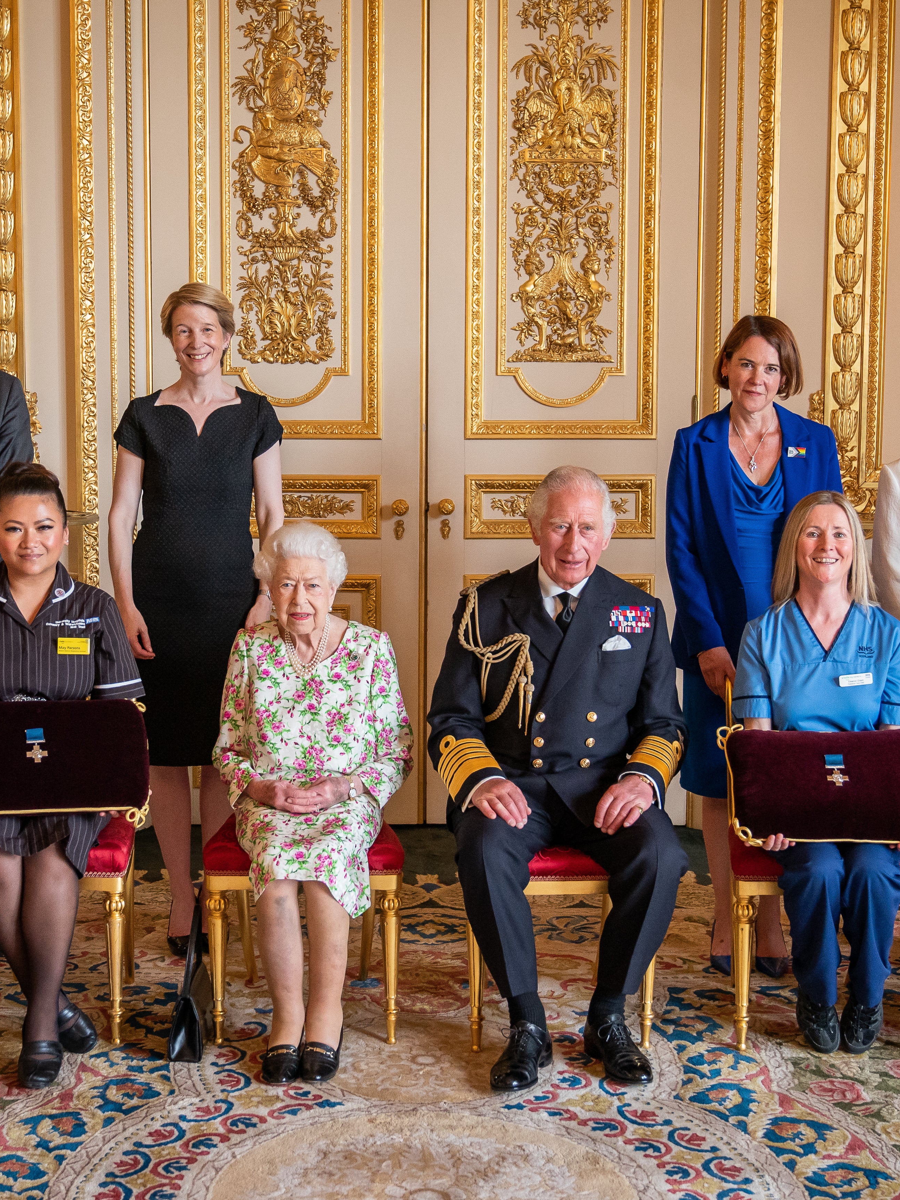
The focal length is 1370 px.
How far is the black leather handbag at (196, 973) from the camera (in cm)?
290.8
